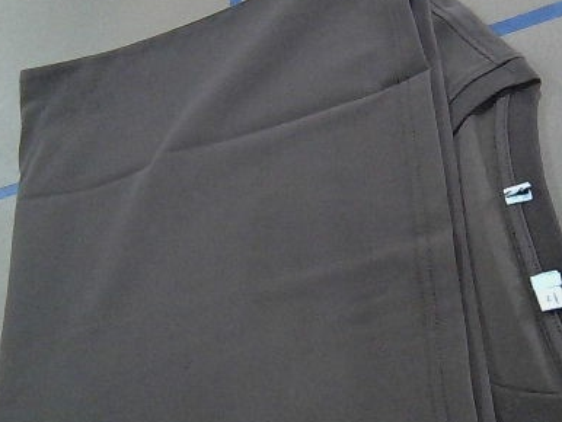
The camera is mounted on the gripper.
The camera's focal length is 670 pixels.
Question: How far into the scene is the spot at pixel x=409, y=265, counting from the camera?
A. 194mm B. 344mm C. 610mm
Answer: B.

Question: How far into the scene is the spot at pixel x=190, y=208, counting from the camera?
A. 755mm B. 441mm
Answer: B.

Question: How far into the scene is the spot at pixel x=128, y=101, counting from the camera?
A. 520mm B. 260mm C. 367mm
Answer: A.

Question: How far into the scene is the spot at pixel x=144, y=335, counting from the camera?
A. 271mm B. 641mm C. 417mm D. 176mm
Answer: C.

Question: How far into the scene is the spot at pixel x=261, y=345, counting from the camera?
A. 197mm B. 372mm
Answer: B.

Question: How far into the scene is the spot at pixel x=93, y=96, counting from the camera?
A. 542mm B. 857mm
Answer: A.

